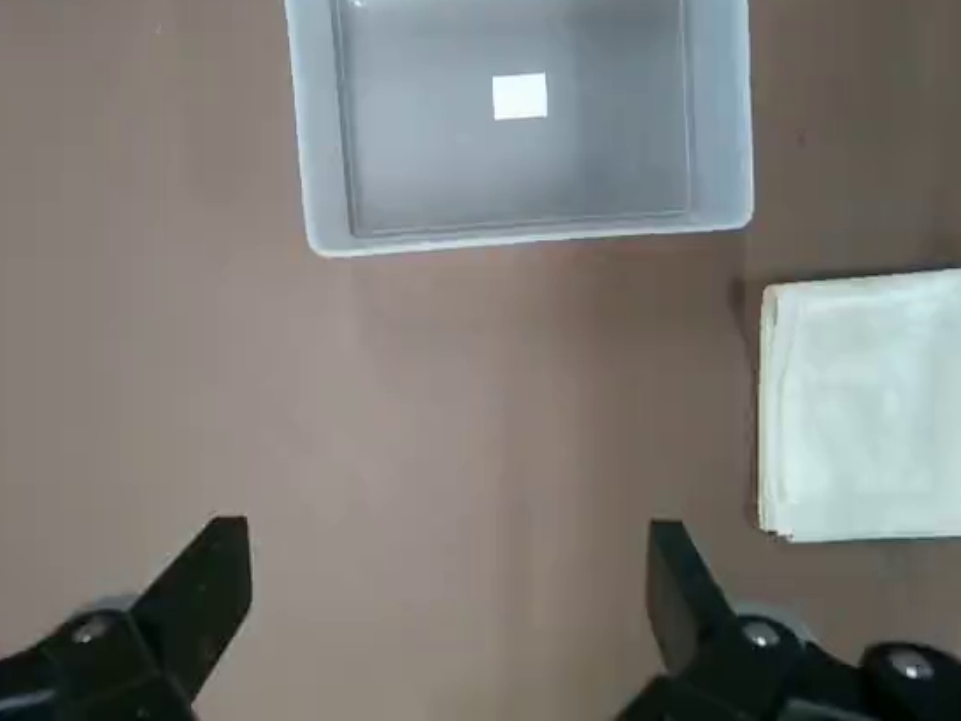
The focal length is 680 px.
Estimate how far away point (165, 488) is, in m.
0.61
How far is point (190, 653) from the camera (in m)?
0.12
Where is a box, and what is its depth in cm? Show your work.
Pixel: (320, 214)
Endpoints: (293, 84), (749, 52)
Span in pixels = sqrt((749 - 293)^2 + (84 - 52)^2) = 457 px
Real span: about 32.6 cm
Distance = focal length * real span / span in pixels = 680 * 32.6 / 457 = 48.5 cm
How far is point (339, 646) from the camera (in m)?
0.63
